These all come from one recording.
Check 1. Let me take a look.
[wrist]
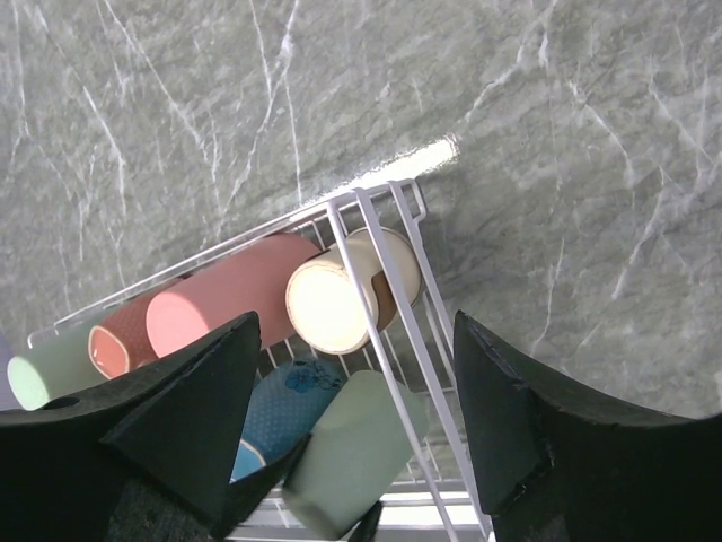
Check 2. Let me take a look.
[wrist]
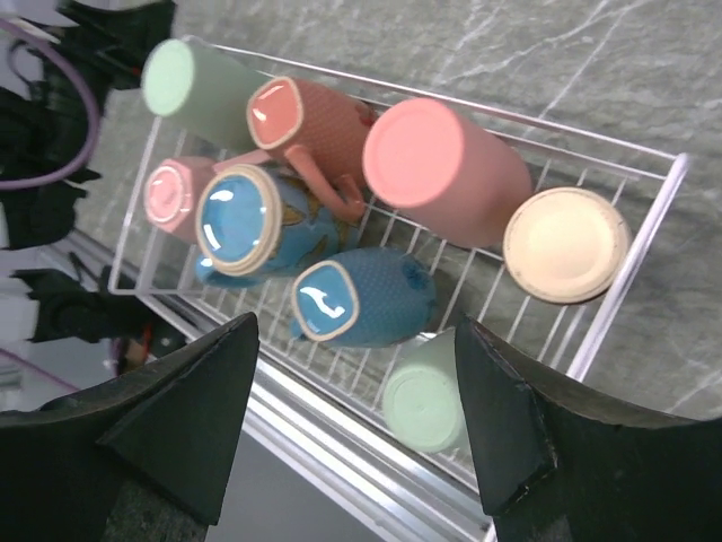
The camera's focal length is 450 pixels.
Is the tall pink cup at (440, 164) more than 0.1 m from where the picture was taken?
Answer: yes
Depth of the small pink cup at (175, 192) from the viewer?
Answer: 0.361 m
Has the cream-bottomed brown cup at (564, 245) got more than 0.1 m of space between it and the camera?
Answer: yes
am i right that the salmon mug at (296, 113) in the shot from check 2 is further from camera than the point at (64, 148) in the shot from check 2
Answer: no
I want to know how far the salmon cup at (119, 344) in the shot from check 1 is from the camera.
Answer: 0.358 m
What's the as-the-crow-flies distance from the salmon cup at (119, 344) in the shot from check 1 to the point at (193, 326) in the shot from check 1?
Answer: 0.130 m
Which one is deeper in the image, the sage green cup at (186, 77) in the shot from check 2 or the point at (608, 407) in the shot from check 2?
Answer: the sage green cup at (186, 77) in the shot from check 2
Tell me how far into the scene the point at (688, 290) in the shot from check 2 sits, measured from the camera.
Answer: 0.322 m
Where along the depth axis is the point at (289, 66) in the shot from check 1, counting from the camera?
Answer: 0.394 m
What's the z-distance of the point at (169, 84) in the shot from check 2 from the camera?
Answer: 0.339 m
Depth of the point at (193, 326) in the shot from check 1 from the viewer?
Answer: 0.273 m
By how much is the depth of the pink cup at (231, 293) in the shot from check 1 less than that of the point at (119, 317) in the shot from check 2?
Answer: 0.268 m
